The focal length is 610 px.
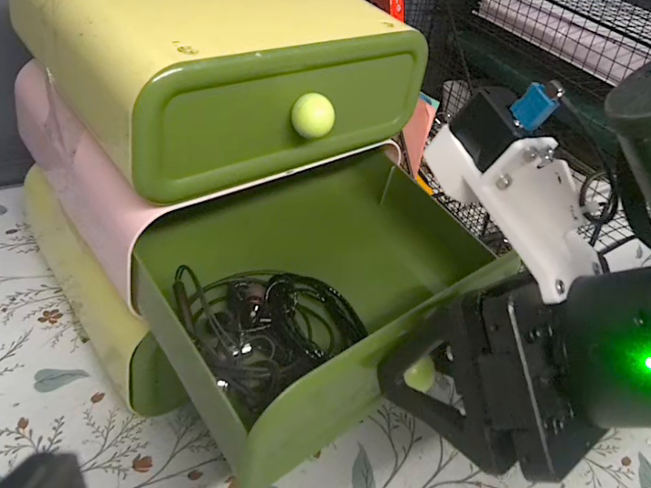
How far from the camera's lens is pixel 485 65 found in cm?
68.9

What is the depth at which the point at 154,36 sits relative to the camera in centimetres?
29.9

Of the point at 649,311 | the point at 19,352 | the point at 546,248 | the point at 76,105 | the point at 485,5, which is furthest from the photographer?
the point at 485,5

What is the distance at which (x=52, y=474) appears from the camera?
0.098m

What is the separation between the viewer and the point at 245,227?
39.6 centimetres

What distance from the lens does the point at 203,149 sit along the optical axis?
1.047ft

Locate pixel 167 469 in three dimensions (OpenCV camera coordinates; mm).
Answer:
(-90, 118, 392)

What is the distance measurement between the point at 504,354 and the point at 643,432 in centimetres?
27.4

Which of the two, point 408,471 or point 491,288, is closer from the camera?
point 491,288

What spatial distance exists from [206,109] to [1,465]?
22.6 centimetres

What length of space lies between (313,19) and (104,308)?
0.204 m

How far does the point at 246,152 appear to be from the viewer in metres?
0.338

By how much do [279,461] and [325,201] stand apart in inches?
7.09

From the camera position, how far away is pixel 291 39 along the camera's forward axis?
32.3 cm

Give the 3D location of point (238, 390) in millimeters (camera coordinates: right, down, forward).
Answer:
(-42, 65, 326)

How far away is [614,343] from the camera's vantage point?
0.233 meters

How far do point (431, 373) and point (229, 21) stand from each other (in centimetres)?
20.8

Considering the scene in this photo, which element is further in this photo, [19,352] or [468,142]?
[19,352]

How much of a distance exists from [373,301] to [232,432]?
145 mm

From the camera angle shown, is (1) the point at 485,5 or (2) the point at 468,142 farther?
(1) the point at 485,5

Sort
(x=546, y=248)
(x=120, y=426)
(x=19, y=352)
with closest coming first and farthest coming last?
(x=546, y=248) → (x=120, y=426) → (x=19, y=352)

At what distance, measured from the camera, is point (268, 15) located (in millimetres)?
342

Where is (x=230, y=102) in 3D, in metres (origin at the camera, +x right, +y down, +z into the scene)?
(-0.048, -0.069, 0.313)
